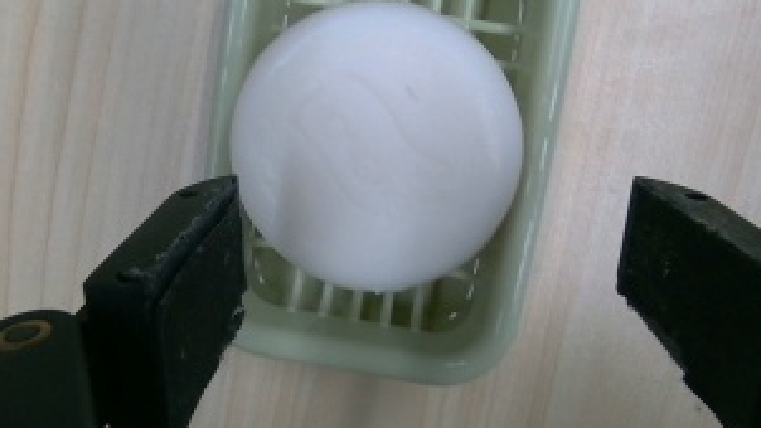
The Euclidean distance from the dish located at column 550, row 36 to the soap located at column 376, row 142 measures five centimetres.
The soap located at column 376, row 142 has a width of six centimetres.
